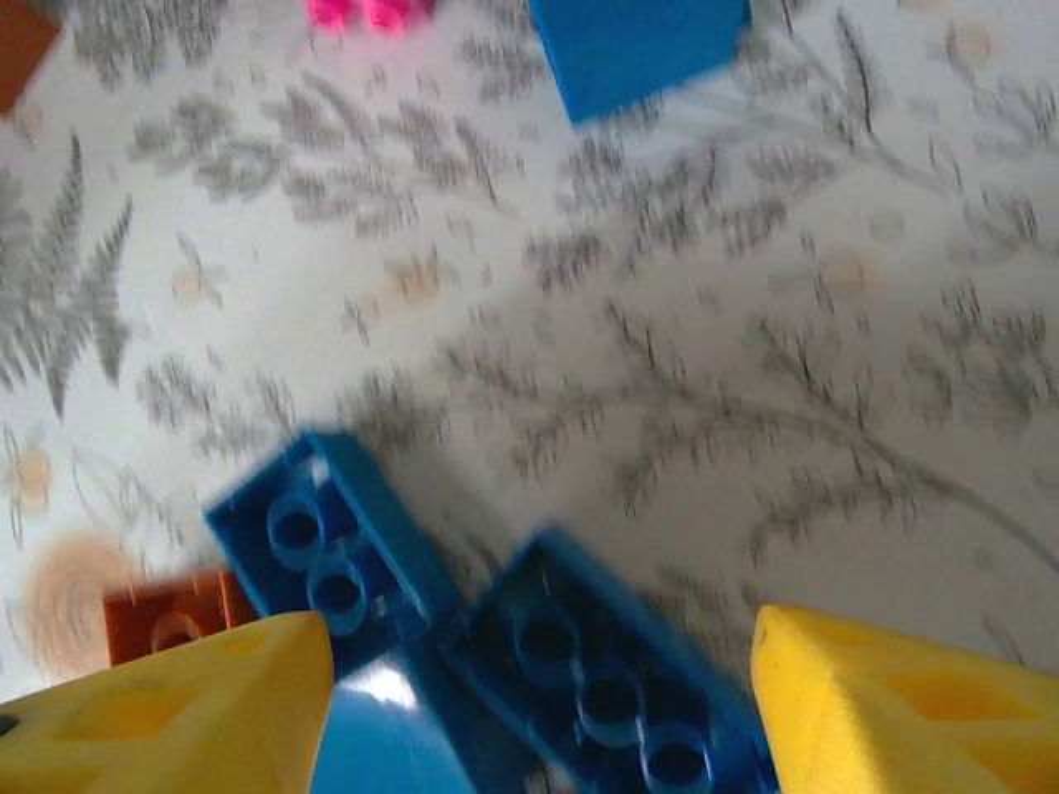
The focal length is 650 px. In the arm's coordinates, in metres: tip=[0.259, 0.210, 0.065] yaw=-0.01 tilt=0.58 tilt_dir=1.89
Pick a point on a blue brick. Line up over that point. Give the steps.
Blue brick: at (616, 50)
Spot straight below the gripper: (576, 597)
Error right in the picture: about 0.012 m
Error up in the picture: about 0.106 m
Picture right, in the arm's axes = (cos(yaw), sin(yaw)) = (cos(-0.01), sin(-0.01)) = (1.000, -0.010)
Picture up, in the arm's axes = (-sin(yaw), cos(yaw)) = (0.010, 1.000)
Move = error right * picture right + error up * picture up = 0.012 * (1.000, -0.010) + 0.106 * (0.010, 1.000) = (0.013, 0.106) m
New position = tip + move = (0.259, 0.210) + (0.013, 0.106) = (0.272, 0.316) m
Length of the move = sqrt(0.013^2 + 0.106^2) = 0.107 m
Lined up already (within 0.02 m)? 0.107 >= 0.02, so no
